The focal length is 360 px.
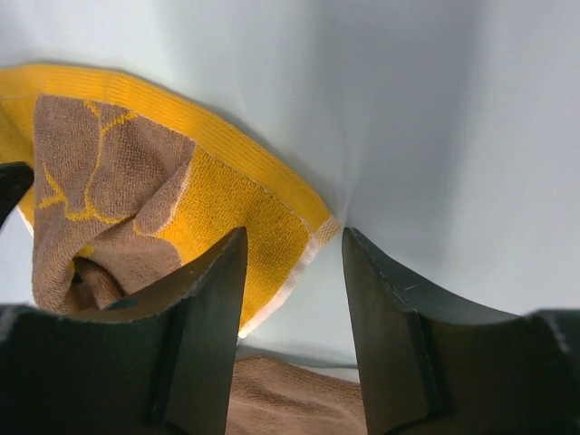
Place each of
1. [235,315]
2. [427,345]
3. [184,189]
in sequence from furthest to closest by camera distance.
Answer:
[184,189] → [235,315] → [427,345]

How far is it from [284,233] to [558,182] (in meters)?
0.109

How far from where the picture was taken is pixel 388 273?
10.0cm

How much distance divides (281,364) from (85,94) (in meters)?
0.178

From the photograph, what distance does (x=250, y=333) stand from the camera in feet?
0.701

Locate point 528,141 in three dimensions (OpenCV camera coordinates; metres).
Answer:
(0.086, -0.023, 0.126)

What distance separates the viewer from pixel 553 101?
120mm

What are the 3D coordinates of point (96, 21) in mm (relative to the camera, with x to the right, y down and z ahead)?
(-90, -88, 177)

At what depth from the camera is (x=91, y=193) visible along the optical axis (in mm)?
182

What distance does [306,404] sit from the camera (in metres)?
0.217

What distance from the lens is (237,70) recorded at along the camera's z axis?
0.159 metres

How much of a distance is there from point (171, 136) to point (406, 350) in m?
0.136

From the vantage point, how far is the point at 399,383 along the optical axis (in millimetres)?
80

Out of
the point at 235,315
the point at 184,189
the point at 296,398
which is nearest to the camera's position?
the point at 235,315

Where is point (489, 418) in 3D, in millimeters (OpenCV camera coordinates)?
(27, 28, 46)

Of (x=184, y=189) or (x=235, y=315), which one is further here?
(x=184, y=189)

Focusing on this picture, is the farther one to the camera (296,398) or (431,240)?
(296,398)

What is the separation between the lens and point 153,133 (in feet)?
0.560

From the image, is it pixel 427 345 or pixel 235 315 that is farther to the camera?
pixel 235 315

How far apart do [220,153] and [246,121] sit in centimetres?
1.9

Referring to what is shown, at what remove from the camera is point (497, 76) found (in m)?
0.123

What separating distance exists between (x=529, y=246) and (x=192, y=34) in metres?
0.165

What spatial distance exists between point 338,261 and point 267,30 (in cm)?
10.5
